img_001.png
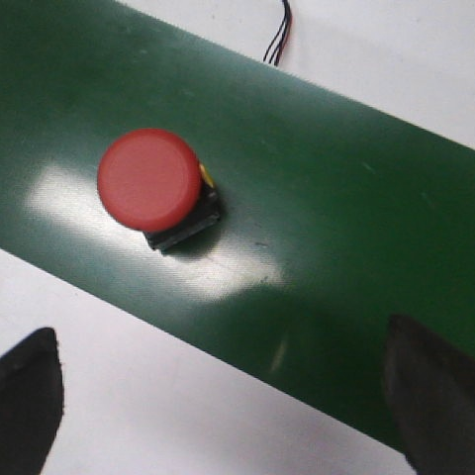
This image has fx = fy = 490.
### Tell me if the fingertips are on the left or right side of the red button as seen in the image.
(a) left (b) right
(b)

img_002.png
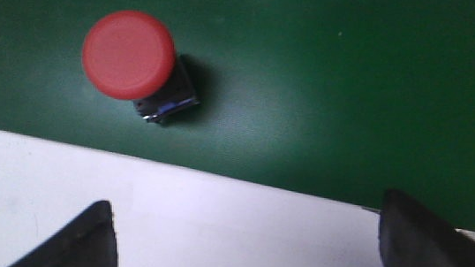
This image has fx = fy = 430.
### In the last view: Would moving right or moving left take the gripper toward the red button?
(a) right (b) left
(b)

